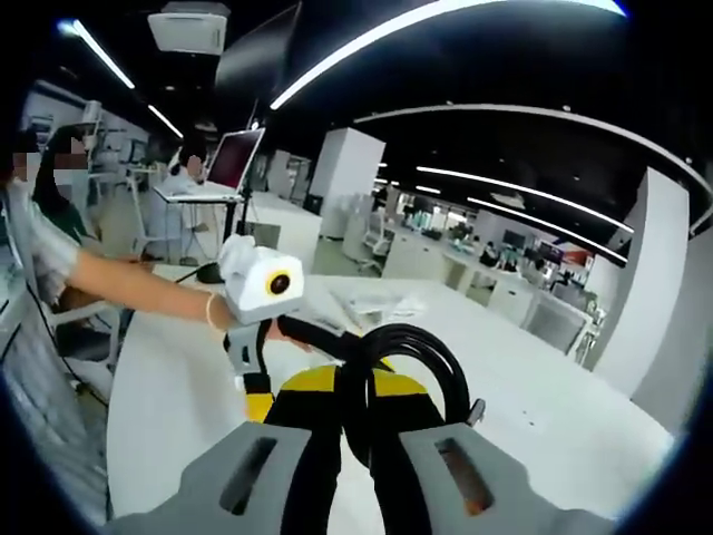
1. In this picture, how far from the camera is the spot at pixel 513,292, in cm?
183.0 cm.
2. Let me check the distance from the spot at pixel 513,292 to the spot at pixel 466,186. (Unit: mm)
3927 mm.
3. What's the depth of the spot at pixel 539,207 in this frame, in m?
4.107 m.
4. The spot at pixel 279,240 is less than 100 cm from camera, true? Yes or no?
No.
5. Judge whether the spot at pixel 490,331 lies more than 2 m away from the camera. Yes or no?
No.
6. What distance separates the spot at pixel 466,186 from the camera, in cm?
492.2 cm.
